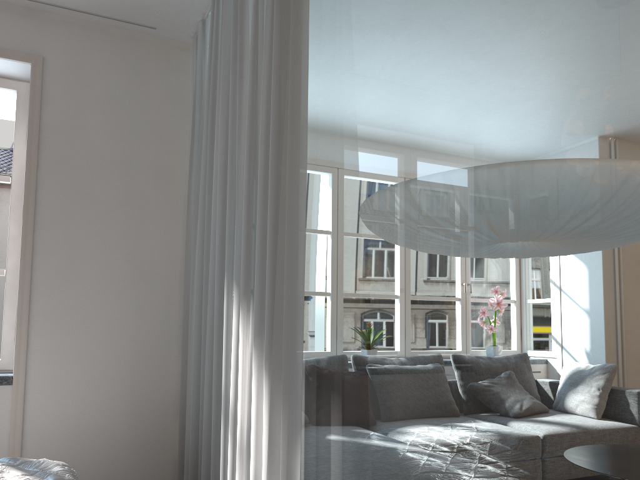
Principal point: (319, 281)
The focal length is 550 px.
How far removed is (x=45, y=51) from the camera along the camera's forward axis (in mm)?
3038

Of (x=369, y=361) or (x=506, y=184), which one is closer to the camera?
(x=506, y=184)

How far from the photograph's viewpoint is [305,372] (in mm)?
1794

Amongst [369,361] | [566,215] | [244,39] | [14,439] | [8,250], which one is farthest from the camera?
[8,250]

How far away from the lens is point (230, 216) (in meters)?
2.26

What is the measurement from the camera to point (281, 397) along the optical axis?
161cm

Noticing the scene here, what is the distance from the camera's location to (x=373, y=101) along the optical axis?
1.46 metres

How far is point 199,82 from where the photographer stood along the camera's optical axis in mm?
3054

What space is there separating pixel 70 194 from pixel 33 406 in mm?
1148

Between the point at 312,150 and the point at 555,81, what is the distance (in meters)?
1.01

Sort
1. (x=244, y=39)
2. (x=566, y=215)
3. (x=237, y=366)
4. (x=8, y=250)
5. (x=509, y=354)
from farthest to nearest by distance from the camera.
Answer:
(x=8, y=250) → (x=244, y=39) → (x=237, y=366) → (x=509, y=354) → (x=566, y=215)

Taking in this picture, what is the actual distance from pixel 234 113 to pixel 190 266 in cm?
103

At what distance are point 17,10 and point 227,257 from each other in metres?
2.00

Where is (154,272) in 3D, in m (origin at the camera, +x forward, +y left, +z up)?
(3.19, 0.96, 0.05)

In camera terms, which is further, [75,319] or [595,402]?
[75,319]

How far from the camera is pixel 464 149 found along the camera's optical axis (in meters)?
1.11

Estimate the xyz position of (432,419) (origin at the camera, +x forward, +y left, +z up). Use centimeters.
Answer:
(117, -24, -29)

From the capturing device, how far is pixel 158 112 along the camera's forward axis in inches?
129

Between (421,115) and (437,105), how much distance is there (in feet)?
0.19

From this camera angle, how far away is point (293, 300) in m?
1.64

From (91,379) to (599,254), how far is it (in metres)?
2.81

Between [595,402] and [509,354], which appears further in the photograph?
[509,354]

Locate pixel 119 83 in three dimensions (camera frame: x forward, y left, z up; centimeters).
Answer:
(319, 116, 114)
